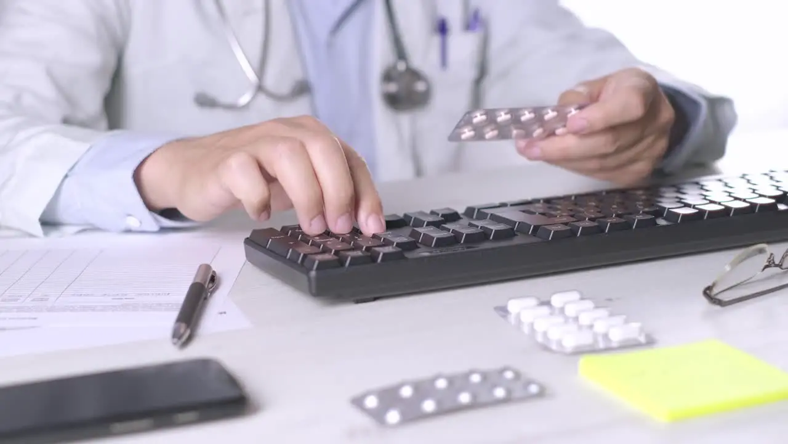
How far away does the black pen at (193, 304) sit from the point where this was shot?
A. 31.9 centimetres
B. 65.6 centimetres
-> B.
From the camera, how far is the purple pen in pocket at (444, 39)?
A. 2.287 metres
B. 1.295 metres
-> B.
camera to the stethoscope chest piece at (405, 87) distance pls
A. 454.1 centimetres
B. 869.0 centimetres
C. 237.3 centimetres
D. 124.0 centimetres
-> D.
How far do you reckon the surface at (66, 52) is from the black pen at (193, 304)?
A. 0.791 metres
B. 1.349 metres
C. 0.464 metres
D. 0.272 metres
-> C.
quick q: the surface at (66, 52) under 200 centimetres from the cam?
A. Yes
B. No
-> A.
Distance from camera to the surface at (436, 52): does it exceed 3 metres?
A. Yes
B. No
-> B.
